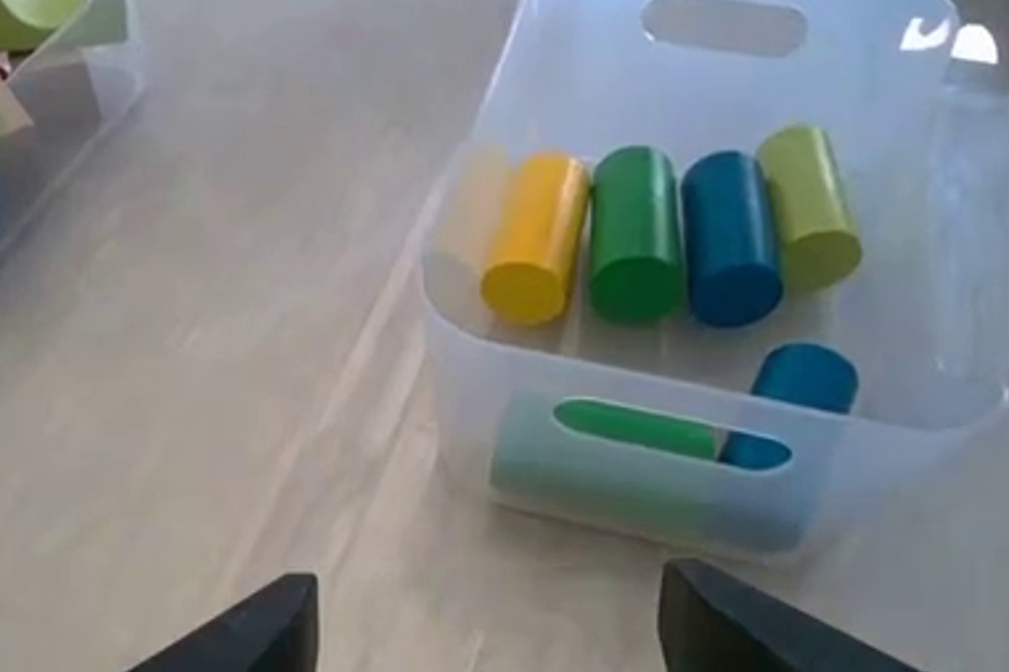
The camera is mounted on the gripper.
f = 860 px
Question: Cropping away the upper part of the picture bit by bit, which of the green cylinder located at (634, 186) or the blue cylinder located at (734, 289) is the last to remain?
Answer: The blue cylinder

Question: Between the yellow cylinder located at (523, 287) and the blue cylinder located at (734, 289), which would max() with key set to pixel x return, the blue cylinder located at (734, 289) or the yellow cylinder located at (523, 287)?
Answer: The blue cylinder

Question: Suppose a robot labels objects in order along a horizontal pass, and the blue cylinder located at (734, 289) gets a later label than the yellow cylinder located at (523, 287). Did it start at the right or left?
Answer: Left

